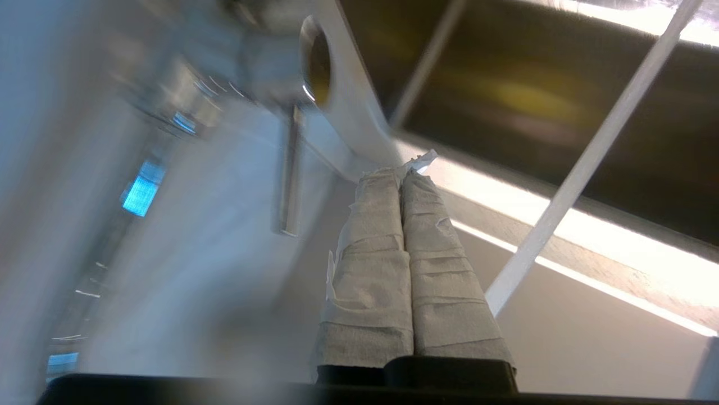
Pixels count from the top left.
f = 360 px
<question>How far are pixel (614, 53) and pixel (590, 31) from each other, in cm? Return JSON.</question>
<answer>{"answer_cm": 3.9}</answer>
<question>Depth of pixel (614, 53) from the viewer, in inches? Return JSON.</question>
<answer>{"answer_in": 16.9}</answer>
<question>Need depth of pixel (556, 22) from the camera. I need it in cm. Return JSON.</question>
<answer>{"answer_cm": 43.7}</answer>
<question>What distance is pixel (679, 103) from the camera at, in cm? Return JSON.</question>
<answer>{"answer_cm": 39.7}</answer>
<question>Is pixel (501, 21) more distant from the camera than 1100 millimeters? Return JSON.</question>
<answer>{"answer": false}</answer>
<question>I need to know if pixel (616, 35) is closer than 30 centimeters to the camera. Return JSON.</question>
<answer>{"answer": false}</answer>
